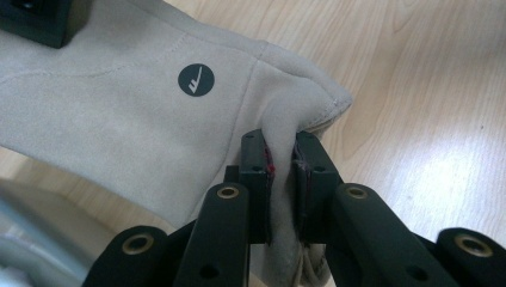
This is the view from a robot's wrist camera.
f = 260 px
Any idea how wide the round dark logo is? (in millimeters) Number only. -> 21
